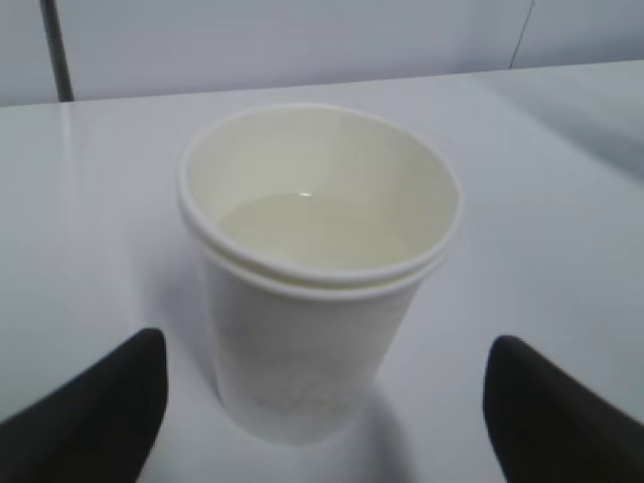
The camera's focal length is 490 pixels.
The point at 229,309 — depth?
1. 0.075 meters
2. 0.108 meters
2.
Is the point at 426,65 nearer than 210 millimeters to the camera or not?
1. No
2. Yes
1.
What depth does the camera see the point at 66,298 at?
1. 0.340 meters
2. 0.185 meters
2.
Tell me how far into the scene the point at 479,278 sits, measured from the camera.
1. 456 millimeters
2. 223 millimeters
2.
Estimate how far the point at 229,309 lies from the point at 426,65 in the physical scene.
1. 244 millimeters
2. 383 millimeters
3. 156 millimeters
2.
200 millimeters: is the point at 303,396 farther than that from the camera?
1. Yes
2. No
2.
